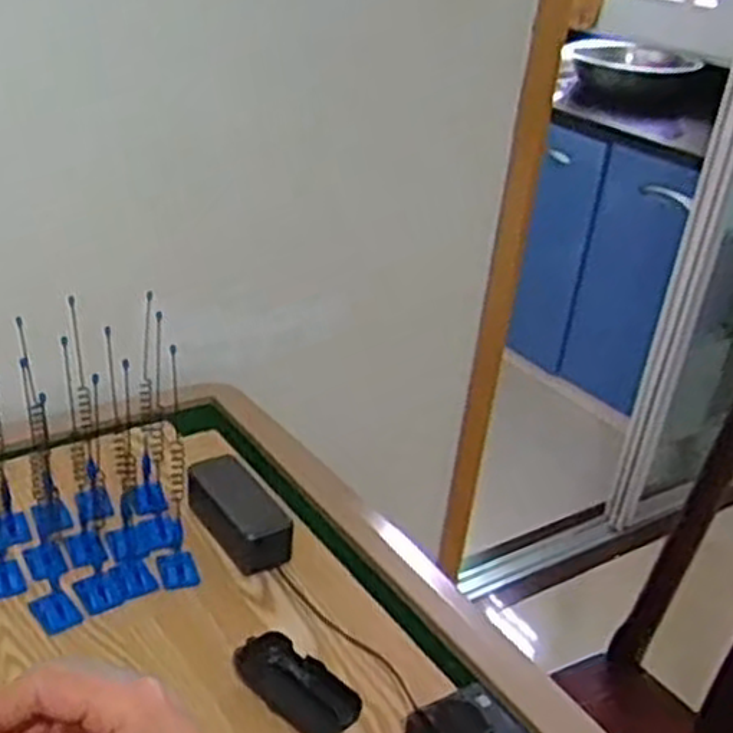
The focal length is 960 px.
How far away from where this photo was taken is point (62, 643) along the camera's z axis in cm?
80.4

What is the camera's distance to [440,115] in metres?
1.405

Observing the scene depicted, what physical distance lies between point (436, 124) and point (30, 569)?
0.876m

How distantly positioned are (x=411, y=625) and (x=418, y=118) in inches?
30.97

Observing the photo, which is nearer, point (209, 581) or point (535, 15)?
point (209, 581)

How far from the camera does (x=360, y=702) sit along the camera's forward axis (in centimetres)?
77.2

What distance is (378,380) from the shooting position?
1638 millimetres

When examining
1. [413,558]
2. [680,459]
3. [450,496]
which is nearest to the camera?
[413,558]

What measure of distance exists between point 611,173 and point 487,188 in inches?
45.85

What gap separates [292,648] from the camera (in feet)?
2.599

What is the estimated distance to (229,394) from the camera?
1158mm

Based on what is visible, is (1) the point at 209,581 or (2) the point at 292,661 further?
(1) the point at 209,581

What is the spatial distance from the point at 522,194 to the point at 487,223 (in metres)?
0.086

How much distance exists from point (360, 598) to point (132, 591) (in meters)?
0.209

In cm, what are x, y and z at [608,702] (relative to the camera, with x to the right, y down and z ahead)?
(32.9, 46.1, 134.7)

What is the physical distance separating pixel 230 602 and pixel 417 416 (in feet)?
2.755

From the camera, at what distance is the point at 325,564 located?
0.922 m

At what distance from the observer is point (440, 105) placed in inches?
54.62

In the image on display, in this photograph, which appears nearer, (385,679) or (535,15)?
(385,679)

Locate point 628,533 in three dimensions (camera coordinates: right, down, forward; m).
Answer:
(0.665, 0.430, 2.534)

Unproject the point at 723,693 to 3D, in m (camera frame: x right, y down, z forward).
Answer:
(0.452, 0.418, 1.269)

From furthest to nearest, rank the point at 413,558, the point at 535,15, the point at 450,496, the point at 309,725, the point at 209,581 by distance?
the point at 450,496 → the point at 535,15 → the point at 413,558 → the point at 209,581 → the point at 309,725

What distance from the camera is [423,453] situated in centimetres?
169.1
